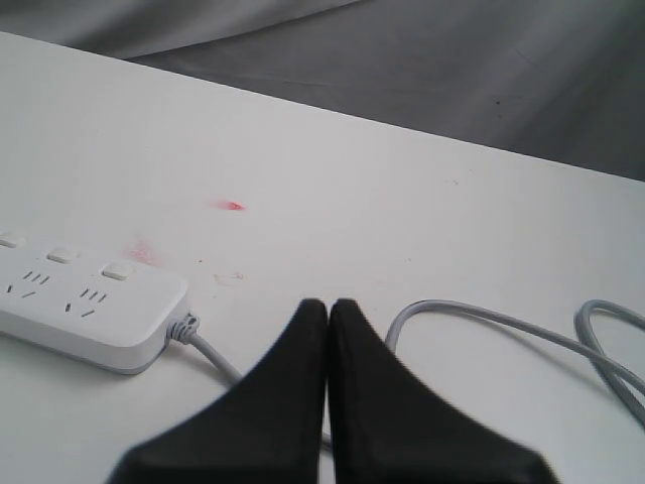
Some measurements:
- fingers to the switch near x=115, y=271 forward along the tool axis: 8 inches
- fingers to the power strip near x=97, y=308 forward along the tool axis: 7 inches
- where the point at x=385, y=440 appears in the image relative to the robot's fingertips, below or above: below
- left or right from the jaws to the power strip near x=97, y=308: left
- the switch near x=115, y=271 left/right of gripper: left
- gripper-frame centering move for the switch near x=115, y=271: left 5 inches; down 3 inches
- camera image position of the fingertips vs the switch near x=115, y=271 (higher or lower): lower
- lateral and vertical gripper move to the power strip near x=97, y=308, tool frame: left 5 inches; down 3 inches
